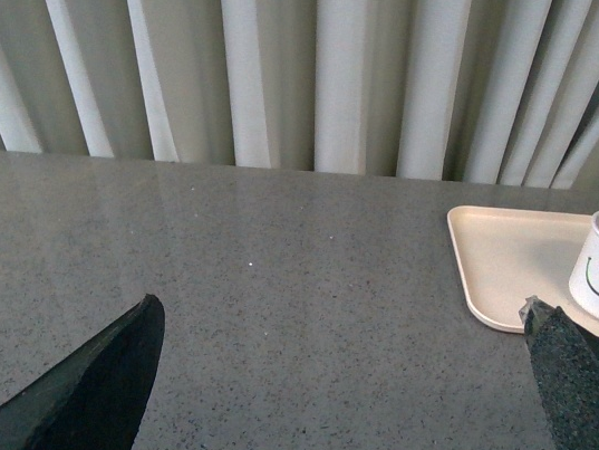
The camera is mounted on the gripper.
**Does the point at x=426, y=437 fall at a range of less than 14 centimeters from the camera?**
no

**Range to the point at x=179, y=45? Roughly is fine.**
about 63 centimeters

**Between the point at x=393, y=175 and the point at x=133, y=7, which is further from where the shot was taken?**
the point at x=393, y=175

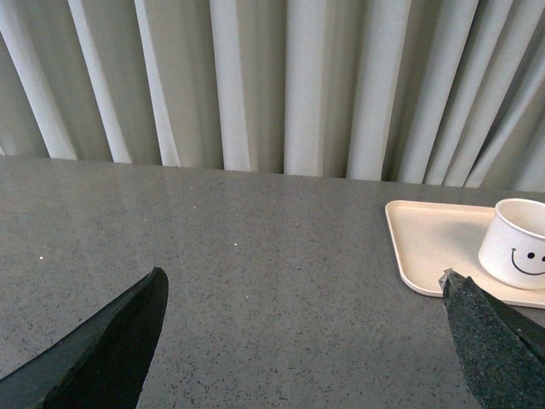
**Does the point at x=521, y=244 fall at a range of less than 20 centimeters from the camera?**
no

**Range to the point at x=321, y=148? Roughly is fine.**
about 68 centimeters

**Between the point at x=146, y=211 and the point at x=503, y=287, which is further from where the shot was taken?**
the point at x=146, y=211

